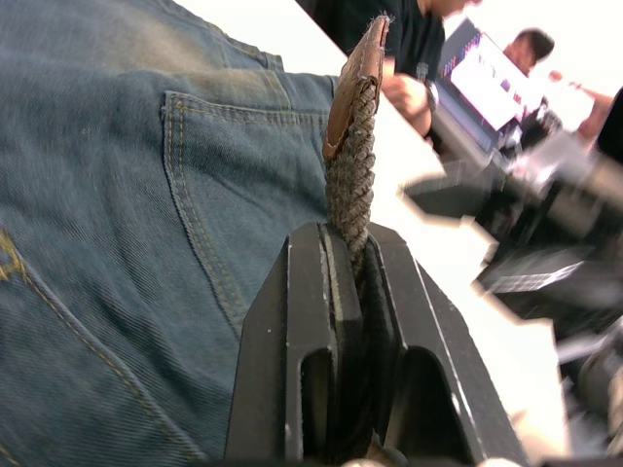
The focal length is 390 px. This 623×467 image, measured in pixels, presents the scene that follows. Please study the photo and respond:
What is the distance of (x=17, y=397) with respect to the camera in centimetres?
11.9

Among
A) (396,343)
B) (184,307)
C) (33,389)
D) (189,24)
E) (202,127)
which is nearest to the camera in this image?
(396,343)

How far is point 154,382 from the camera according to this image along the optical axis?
149 mm

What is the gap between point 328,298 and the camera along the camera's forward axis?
0.06 meters

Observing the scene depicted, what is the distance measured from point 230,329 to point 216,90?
16.9cm

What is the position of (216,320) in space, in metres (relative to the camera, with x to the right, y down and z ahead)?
(-0.047, 0.044, 0.190)

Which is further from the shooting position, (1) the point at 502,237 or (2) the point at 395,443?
(1) the point at 502,237

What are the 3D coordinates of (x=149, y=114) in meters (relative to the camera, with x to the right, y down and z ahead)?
(-0.094, -0.069, 0.222)

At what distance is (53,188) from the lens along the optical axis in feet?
0.55

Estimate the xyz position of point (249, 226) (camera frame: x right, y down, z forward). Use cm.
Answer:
(-3.9, -0.4, 24.7)

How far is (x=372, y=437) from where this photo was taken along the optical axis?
0.212ft

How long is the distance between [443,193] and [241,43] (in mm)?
289

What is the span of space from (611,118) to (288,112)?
214 millimetres

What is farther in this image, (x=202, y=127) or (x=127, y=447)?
(x=202, y=127)

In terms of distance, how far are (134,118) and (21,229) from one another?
0.293ft

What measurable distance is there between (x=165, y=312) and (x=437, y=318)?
14.3 cm

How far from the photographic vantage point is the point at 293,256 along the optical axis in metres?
0.07

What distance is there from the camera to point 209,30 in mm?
363

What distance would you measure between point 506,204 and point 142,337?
0.17 m

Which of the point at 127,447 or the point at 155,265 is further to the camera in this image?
the point at 155,265

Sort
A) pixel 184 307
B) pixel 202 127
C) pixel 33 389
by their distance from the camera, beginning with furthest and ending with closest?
pixel 202 127 > pixel 184 307 > pixel 33 389

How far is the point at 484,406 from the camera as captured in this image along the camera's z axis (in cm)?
5.4

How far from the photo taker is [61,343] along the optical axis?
5.40 inches
